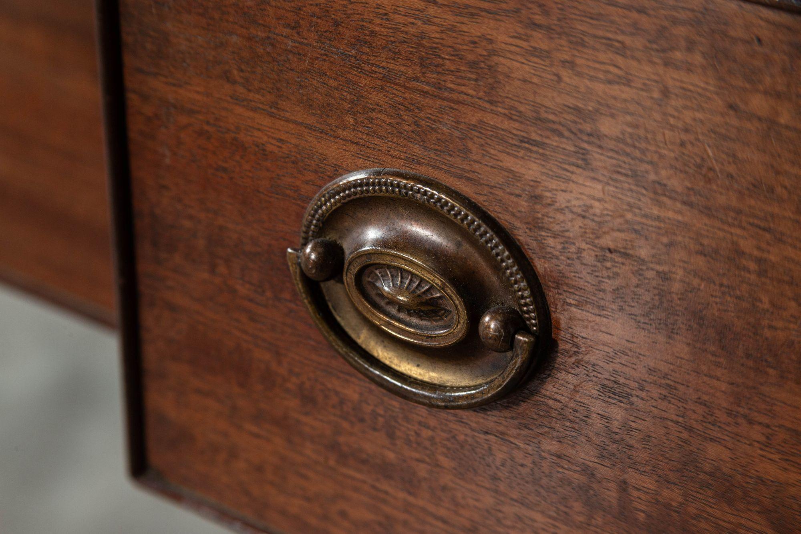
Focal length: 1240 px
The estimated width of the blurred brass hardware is 7.1 centimetres.
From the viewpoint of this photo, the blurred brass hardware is 31.9 centimetres away.
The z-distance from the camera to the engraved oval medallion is 32.1 centimetres.
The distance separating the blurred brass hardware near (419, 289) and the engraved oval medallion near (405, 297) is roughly 0.5 centimetres.
